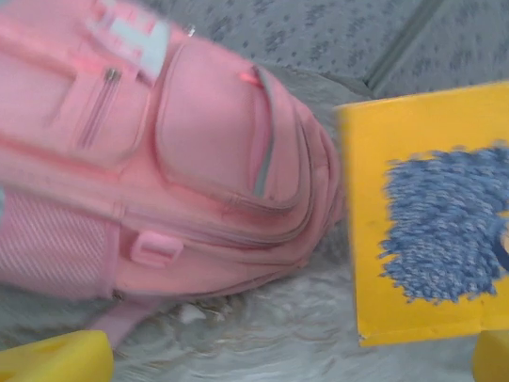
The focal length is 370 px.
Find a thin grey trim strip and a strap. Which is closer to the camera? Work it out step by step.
Thin grey trim strip: at (409, 29), depth ≈ 81.0 cm
Strap: at (119, 321), depth ≈ 29.4 cm
Compare the depths: 29.4 < 81.0
Answer: strap
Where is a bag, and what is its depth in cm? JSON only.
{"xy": [154, 169], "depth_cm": 28.5}
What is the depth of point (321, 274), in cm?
44.0
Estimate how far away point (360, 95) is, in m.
0.81
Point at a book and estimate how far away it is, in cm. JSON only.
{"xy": [464, 177], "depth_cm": 18.3}
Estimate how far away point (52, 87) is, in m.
0.27
